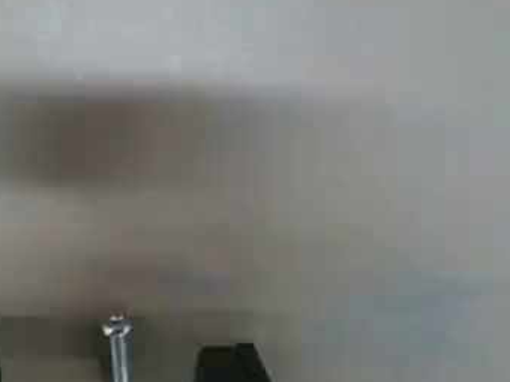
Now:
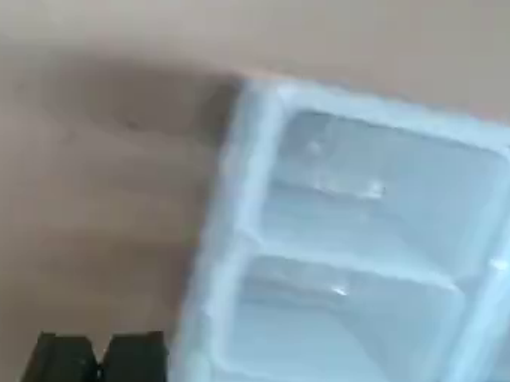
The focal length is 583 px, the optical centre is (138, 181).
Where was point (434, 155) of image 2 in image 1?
out of view
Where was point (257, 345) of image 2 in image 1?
out of view
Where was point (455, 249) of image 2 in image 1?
out of view
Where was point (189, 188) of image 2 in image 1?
out of view
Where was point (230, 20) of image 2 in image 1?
out of view
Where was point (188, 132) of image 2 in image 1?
out of view
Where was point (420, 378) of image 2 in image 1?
out of view
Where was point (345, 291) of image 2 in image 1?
out of view
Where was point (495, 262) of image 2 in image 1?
out of view
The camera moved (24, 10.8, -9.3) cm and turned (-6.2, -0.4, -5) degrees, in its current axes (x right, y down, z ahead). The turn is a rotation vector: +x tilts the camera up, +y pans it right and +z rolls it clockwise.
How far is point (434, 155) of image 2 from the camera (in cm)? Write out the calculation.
Match in image 1: out of view, so can't triangulate
Depth by eye ≈ 28.4 cm
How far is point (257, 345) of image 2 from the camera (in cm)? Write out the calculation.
Match in image 1: out of view, so can't triangulate
Depth by eye ≈ 26.4 cm
